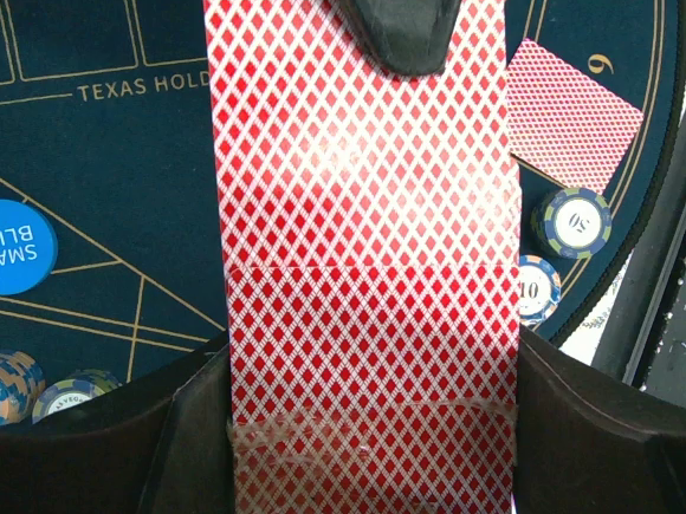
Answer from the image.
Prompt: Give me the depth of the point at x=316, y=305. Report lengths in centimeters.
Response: 10.6

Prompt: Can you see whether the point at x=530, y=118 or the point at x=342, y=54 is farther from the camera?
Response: point at x=530, y=118

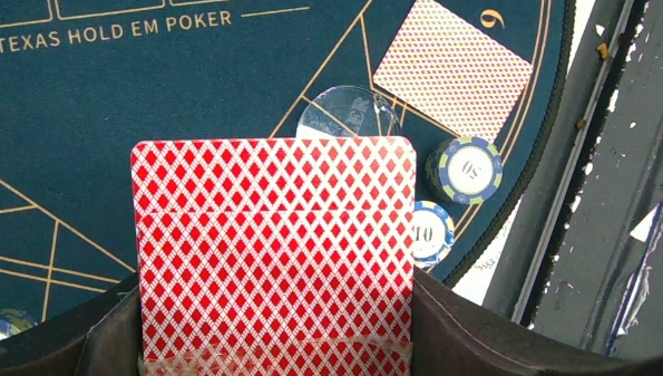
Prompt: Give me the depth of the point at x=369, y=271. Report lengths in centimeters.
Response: 11.2

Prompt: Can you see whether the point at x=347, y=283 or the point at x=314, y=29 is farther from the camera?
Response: point at x=314, y=29

